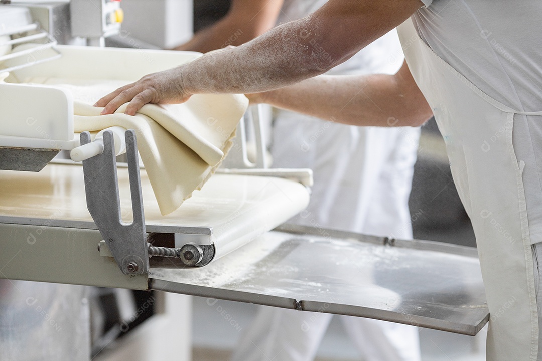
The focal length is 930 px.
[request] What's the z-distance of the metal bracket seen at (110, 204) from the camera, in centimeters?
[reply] 174.2 centimeters.
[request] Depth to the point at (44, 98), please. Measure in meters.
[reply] 1.716 meters.
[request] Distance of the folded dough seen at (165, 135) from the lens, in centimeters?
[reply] 184.5 centimeters.
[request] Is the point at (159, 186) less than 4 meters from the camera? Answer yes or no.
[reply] Yes.
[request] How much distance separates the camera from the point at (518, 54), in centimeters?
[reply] 172.2 centimeters.
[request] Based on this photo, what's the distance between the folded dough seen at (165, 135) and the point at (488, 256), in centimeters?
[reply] 67.0 centimeters.
